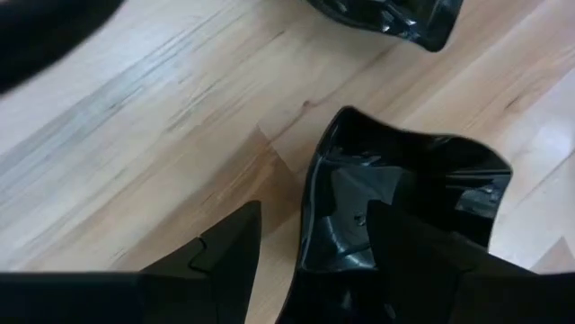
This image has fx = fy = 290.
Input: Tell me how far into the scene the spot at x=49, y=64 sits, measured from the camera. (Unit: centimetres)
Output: Relative to the camera, the spot at x=49, y=64 sits at a depth of 10.0 cm.
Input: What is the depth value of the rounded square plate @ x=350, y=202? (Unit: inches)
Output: The range from the camera to the rounded square plate @ x=350, y=202 is 4.9 in.
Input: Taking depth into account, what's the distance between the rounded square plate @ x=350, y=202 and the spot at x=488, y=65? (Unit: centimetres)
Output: The 3D distance between the rounded square plate @ x=350, y=202 and the spot at x=488, y=65 comes to 10.8 cm.
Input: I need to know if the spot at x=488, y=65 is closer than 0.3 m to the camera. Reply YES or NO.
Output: YES
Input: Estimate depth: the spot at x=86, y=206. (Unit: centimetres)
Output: In camera coordinates, the spot at x=86, y=206 has a depth of 10.8 cm.
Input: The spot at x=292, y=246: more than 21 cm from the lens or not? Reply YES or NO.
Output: NO
